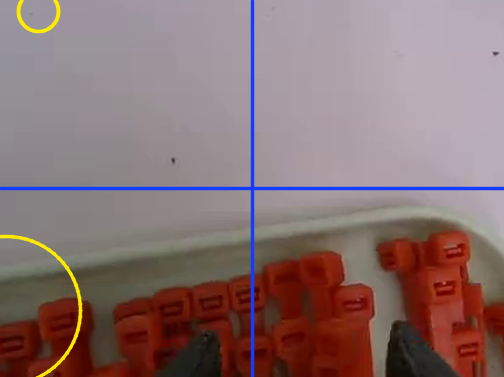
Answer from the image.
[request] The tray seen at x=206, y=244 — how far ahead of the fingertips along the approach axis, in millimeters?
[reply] About 32 mm, forward only.
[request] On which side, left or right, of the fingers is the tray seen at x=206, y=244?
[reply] Left, no doubt.
